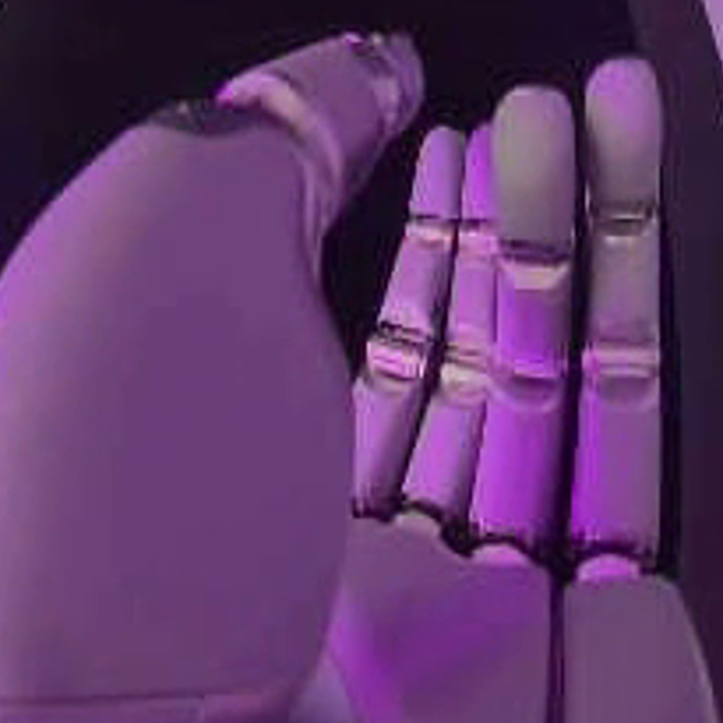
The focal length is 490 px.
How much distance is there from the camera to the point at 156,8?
2.873 feet

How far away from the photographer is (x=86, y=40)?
88.1 centimetres

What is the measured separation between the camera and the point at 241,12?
2.771 ft

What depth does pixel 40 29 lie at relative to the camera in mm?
913

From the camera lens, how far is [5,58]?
0.904 m

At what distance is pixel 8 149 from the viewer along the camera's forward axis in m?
0.825

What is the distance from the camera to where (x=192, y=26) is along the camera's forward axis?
84.8 cm

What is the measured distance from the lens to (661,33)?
30.2 cm

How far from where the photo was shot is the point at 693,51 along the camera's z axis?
0.256 meters
